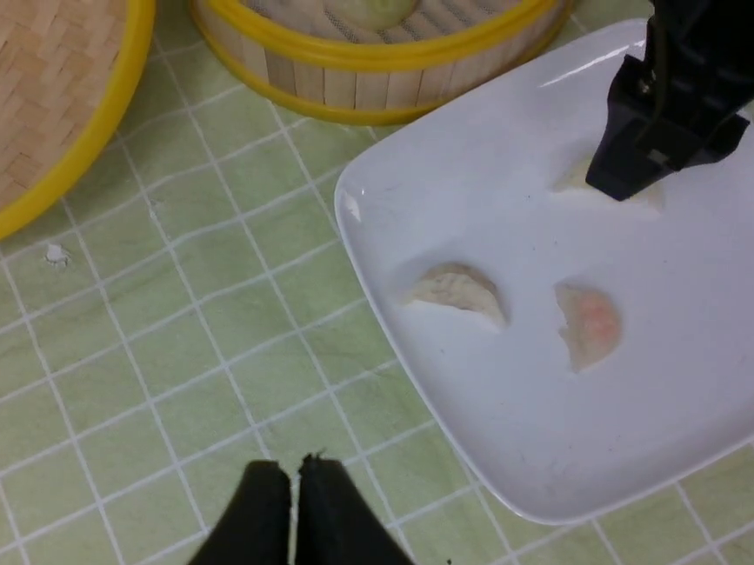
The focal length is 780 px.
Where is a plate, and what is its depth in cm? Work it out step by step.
Pixel: (672, 418)
Endpoints: (501, 77), (707, 464)
Size in the image = sqrt((707 - 501)**2 + (464 - 77)**2) = 438 px
True size ~ 23.9 cm
Distance from the camera = focal length * true size / size in the image = 780 * 23.9 / 438 = 42.6 cm
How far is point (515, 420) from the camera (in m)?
0.42
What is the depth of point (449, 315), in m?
0.44
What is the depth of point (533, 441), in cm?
42.0
